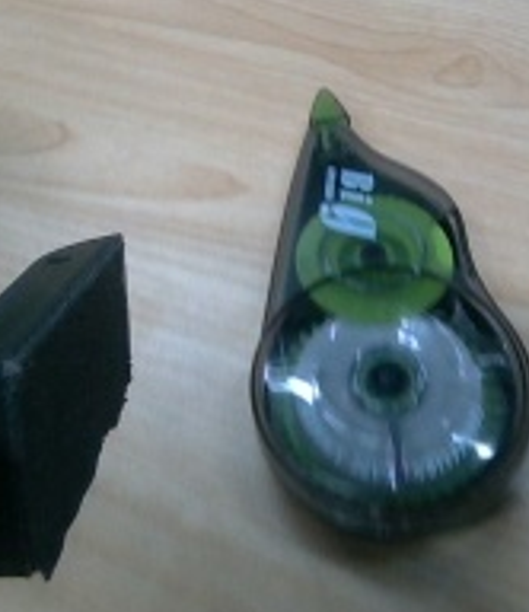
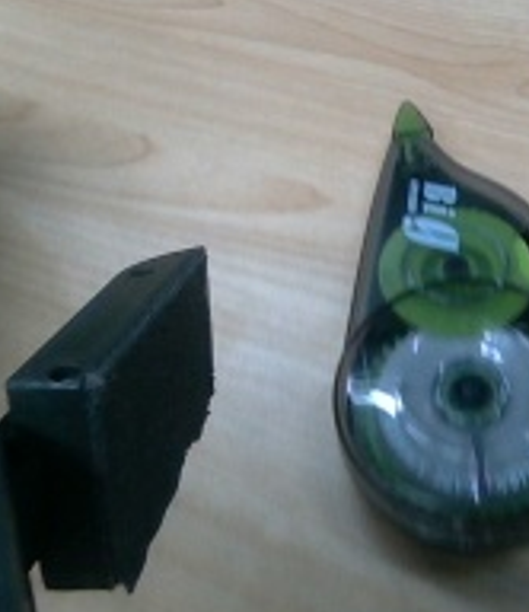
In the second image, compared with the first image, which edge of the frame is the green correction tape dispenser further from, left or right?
Left
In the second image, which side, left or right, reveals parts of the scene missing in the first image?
Left
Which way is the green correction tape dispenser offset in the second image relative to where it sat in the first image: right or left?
Right
